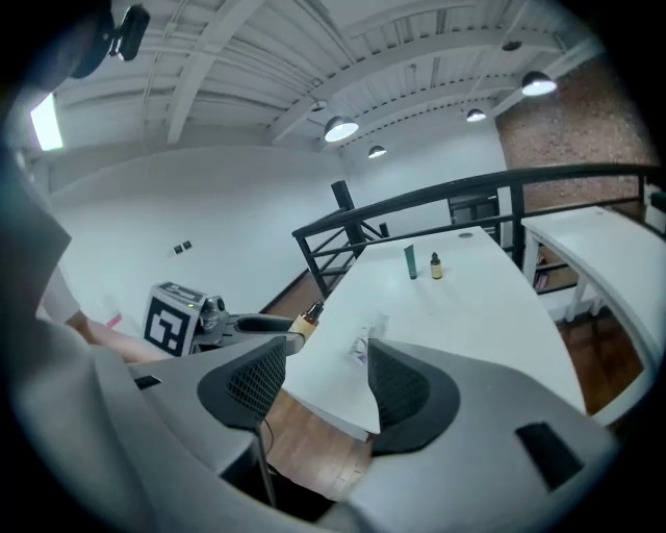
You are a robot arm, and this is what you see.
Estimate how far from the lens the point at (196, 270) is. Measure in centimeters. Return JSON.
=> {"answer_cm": 163.6}
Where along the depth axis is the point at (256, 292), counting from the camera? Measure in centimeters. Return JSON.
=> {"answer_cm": 230.4}
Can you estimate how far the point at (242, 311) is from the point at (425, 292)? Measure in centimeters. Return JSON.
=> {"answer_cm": 238.1}
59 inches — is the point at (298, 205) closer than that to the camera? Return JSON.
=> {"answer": false}
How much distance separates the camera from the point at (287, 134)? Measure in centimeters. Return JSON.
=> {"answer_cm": 304.7}
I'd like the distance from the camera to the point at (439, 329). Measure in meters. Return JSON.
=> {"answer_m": 0.276}
